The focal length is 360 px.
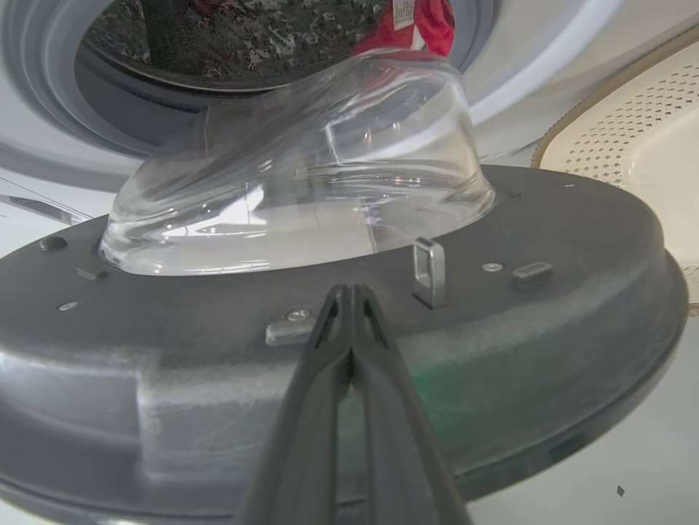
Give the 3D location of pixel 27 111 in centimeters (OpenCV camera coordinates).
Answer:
(-21.9, -10.3, 23.4)

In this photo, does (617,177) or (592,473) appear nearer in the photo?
(617,177)

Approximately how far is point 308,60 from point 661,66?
31.2 centimetres

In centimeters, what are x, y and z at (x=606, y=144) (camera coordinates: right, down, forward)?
(24.4, -11.2, 35.1)

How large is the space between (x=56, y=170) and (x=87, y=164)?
0.025 metres

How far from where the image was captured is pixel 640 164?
37.7cm

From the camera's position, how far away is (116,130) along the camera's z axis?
278 mm

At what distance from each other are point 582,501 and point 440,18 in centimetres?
63.8

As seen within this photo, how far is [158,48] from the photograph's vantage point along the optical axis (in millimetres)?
340

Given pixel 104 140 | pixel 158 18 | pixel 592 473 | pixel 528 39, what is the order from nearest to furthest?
pixel 528 39, pixel 104 140, pixel 158 18, pixel 592 473

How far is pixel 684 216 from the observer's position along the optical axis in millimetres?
380

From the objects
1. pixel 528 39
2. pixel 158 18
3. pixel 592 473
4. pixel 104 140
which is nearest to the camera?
pixel 528 39

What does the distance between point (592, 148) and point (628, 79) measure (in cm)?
8.9

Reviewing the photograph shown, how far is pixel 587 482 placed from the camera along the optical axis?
0.499 metres

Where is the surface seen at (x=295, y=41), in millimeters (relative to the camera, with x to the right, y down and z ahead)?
(-60, -242, 404)

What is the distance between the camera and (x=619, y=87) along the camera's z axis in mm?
285

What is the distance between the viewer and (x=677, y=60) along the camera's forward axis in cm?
25.0

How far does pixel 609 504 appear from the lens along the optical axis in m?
0.464

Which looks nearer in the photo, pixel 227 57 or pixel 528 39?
pixel 528 39

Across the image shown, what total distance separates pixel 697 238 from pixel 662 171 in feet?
0.257

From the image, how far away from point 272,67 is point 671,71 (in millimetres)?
355

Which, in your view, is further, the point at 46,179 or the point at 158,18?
the point at 158,18

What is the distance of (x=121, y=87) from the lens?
0.286 metres
